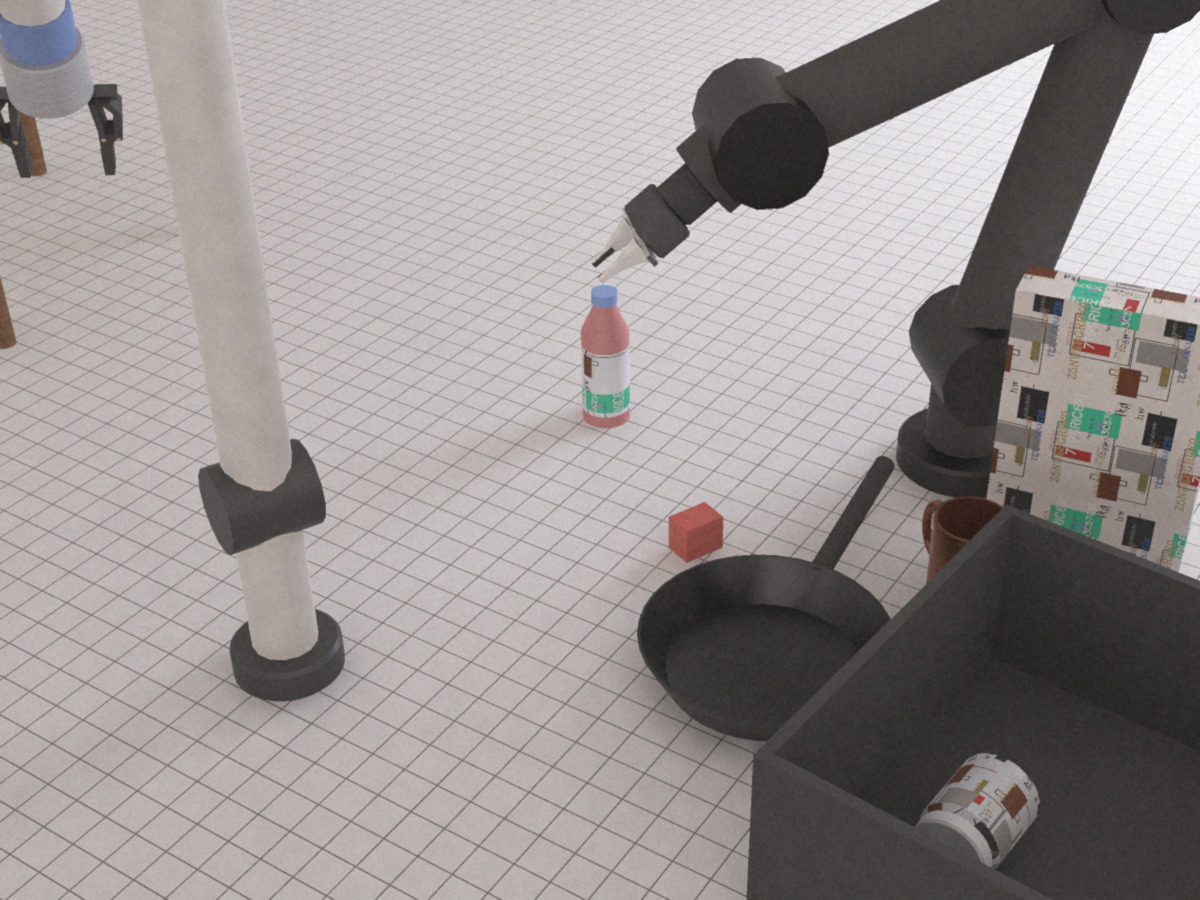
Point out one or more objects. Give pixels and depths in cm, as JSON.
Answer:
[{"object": "bottle", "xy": [605, 361], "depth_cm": 184.3}, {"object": "pan", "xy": [761, 628], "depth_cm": 158.6}]

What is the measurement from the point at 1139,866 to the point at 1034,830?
0.086m

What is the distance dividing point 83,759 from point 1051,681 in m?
0.883

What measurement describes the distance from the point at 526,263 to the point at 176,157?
3.362 feet

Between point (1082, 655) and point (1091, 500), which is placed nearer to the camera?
point (1082, 655)

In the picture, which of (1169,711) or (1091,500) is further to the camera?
(1091,500)

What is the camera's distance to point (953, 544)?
1.544 metres

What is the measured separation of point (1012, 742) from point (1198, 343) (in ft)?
1.340

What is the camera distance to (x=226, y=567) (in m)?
1.688

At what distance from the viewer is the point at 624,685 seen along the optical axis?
1528 mm

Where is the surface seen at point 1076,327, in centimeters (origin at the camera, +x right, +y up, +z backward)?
(45.4, 11.7, -155.6)

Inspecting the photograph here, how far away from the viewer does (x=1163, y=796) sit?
4.579 ft

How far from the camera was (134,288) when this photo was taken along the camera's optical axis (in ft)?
7.215

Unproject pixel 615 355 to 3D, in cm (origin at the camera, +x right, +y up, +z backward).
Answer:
(1.7, 10.6, -184.1)

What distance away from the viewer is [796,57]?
2870mm

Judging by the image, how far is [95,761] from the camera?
1458 mm

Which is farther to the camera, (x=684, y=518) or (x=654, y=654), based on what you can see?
(x=684, y=518)

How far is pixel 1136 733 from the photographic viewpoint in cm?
145.9
